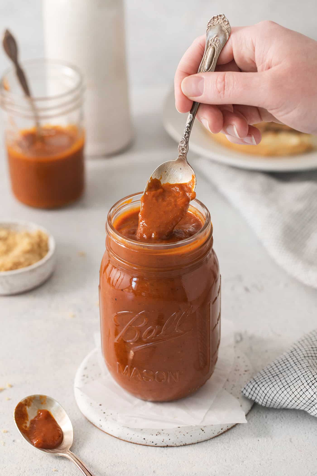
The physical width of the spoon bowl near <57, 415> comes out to 0.034 m.
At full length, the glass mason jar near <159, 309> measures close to 0.136 m.
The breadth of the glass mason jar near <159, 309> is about 0.077 m.
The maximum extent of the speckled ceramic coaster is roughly 0.117 m.
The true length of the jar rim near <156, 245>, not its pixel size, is 0.067 m.
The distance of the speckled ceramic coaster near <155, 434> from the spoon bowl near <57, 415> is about 0.069 m.
